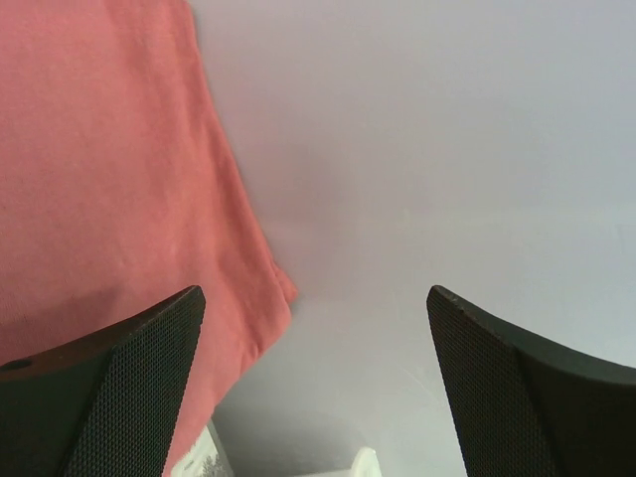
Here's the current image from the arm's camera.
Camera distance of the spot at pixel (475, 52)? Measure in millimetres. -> 170 millimetres
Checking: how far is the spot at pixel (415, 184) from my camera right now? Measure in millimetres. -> 204 millimetres
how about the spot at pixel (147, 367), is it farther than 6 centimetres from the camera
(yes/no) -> yes
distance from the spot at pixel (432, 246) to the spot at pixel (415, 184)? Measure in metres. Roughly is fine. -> 0.04 metres
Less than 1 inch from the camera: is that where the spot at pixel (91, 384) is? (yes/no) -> no
